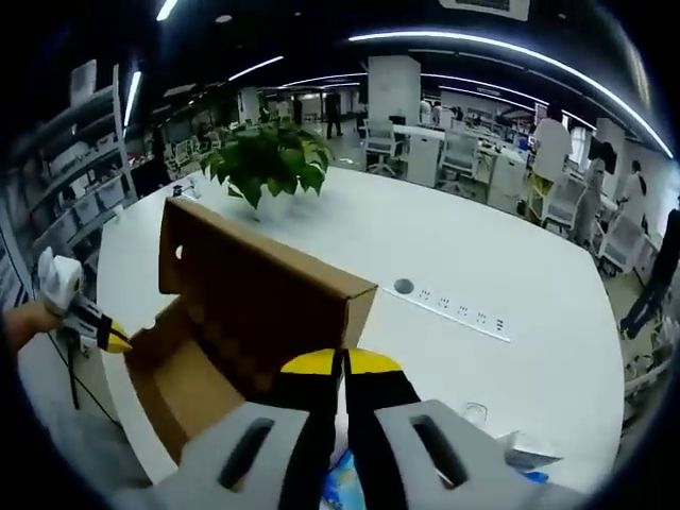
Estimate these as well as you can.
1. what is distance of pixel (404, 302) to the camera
About 1.3 feet.
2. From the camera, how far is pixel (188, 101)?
Roughly 13.0 feet.
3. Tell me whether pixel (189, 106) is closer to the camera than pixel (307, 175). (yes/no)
No.
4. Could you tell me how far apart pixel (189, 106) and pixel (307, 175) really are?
It comes to 21.5 feet.
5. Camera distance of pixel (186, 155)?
That's 13.8 feet.
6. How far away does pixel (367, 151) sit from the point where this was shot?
The camera is 10.4 feet from pixel (367, 151).
